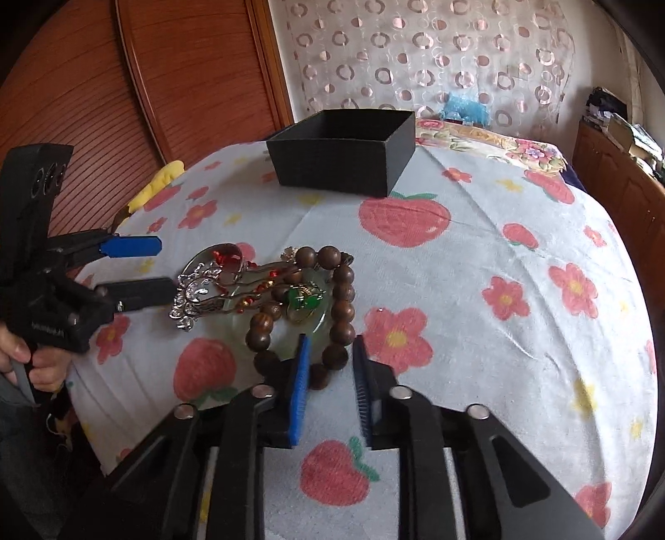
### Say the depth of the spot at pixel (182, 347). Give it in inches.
6.0 inches.

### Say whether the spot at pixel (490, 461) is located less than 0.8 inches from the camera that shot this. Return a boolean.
False

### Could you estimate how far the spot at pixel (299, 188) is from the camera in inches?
10.3 inches.

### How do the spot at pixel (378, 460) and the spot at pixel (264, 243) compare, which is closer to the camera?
The spot at pixel (378, 460).

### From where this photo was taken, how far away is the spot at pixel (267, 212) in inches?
9.5 inches.

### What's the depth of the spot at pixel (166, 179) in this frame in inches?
21.2 inches.

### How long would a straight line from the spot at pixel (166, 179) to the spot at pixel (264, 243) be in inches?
21.9 inches.

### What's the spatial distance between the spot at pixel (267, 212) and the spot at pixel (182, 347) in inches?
5.9 inches.

